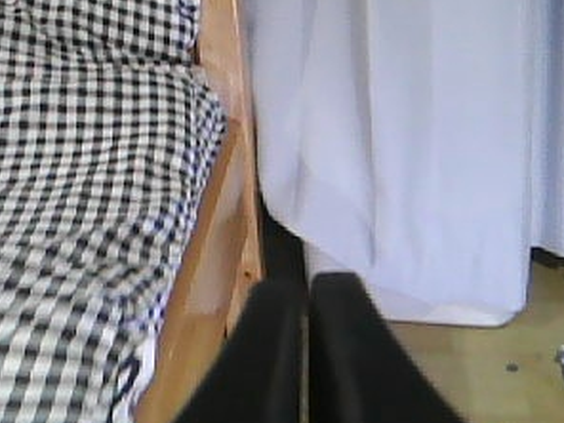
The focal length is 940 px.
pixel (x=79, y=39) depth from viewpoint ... 1.18 m
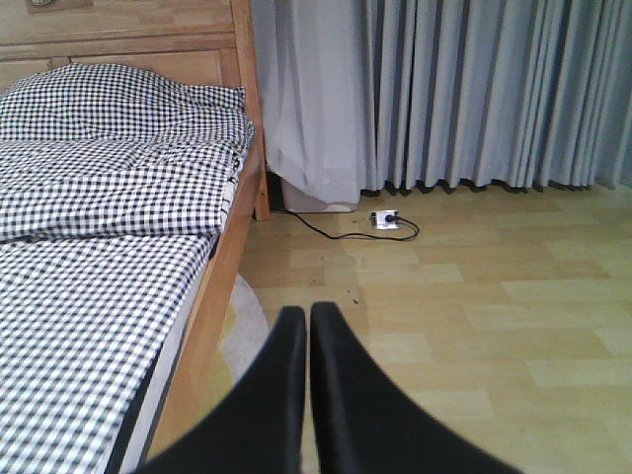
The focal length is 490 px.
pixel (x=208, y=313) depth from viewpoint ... 1.02 m
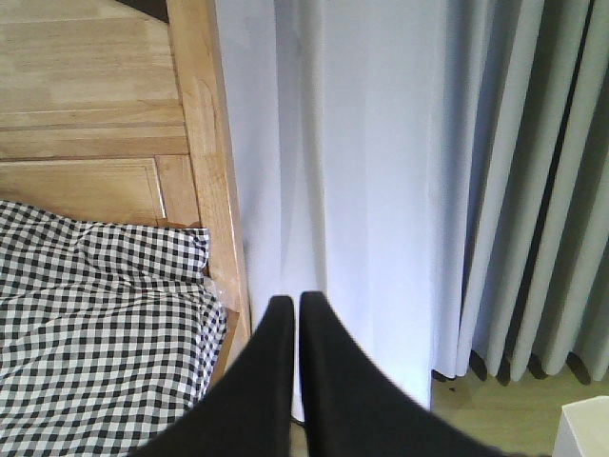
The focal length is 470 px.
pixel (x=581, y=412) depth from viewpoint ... 0.66 m
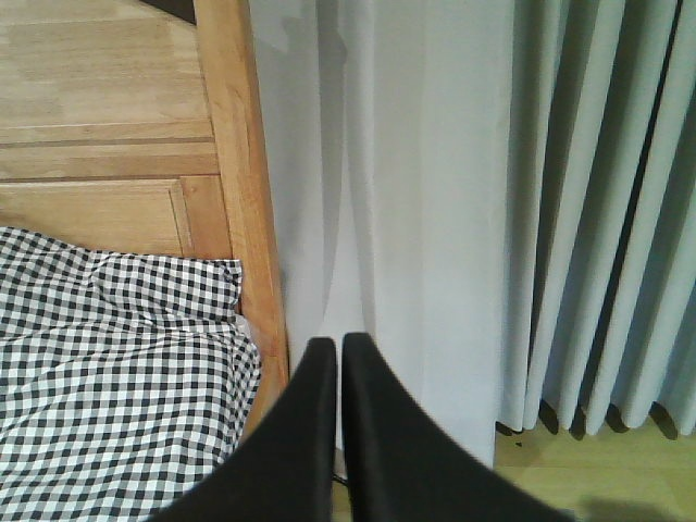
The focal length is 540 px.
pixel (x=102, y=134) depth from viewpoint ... 0.82 m
